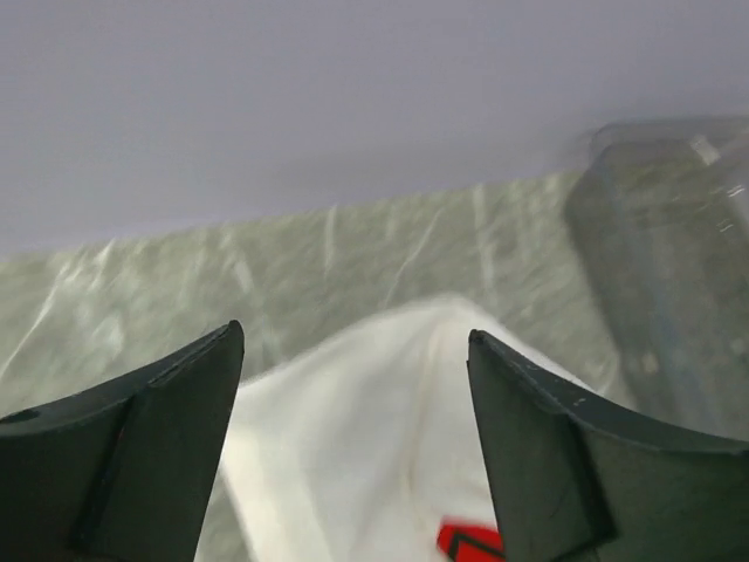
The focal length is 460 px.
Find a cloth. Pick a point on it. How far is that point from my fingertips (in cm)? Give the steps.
Where the fingertips would meet: pixel (354, 338), depth: about 14.9 cm
Cloth: pixel (352, 457), depth: about 33.8 cm
Ahead = object depth - fingertip depth = 33.8 - 14.9 = 18.9 cm
Right of the fingertips: about -0.9 cm
Down from the fingertips: about 11.0 cm
Distance = sqrt(ahead^2 + right^2 + down^2) = sqrt(18.9^2 + (-0.9)^2 + 11.0^2) = 21.9 cm
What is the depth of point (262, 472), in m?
0.319
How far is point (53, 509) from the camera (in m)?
0.064
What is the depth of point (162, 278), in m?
0.349
